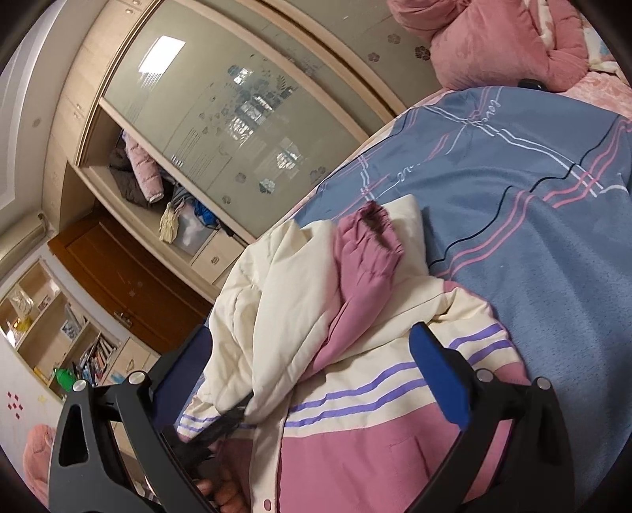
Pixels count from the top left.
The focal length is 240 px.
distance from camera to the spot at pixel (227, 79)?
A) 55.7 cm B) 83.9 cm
B
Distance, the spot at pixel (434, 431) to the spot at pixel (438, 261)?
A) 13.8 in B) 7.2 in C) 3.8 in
B
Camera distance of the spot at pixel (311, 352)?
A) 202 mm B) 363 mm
A
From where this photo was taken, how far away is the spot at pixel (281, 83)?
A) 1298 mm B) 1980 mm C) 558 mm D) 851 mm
D
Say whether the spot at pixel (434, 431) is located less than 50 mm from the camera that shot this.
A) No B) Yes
A
